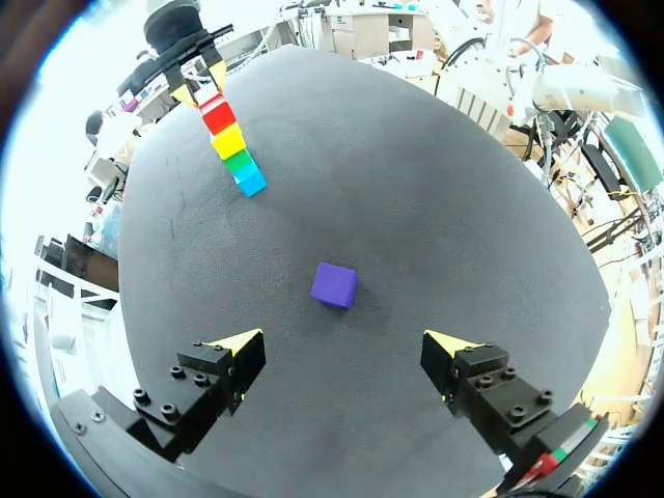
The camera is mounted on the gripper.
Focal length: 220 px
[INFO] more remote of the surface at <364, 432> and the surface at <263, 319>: surface at <263, 319>
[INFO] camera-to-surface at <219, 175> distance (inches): 11.0
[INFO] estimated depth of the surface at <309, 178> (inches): 9.9
